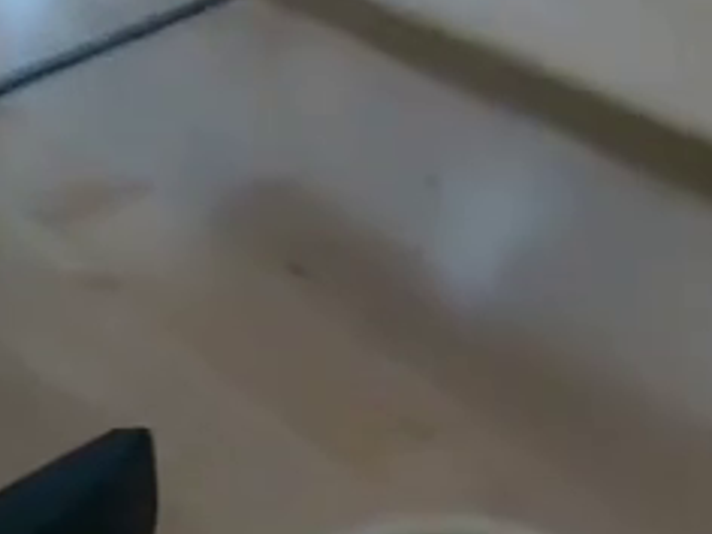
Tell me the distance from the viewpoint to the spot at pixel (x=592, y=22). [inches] 7.2in.
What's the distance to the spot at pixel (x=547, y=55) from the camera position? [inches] 6.9in.
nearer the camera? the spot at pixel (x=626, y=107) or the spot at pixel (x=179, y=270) The spot at pixel (x=626, y=107).
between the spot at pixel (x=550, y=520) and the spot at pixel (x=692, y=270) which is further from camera The spot at pixel (x=692, y=270).
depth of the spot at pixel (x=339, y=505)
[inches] 11.0in.
